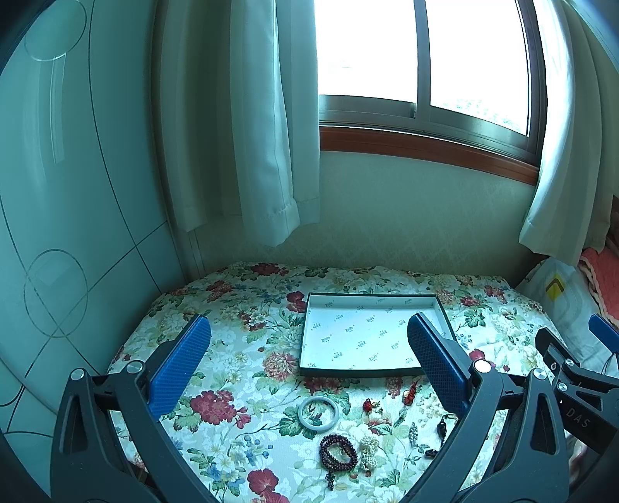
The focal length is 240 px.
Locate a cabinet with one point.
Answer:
(58, 232)

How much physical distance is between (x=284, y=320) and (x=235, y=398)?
0.221 meters

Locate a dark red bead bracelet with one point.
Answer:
(337, 453)

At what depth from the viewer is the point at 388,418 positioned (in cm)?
32.2

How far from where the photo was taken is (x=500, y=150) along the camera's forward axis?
1.952ft

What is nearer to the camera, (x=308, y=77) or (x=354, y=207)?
(x=308, y=77)

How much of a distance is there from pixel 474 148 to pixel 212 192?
0.806 metres

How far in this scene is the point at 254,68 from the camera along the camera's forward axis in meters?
0.357

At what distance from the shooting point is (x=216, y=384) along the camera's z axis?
38.3 cm

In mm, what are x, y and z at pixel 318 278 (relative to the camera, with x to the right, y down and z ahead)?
(29, 84, 703)

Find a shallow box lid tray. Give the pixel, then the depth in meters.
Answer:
(371,341), 0.477 meters

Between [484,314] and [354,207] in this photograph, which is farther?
[354,207]

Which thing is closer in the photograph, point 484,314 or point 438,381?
point 438,381

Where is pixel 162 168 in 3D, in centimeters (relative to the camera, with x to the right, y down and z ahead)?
(-47.4, -26.2, 63.1)

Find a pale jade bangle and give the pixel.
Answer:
[319, 412]

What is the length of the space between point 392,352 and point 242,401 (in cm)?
31.3

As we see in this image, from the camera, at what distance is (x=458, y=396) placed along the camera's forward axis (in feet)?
0.198

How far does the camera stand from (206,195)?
630 mm

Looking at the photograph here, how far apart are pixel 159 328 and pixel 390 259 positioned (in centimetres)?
73.1

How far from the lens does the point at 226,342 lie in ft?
1.562

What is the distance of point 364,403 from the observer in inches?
13.76
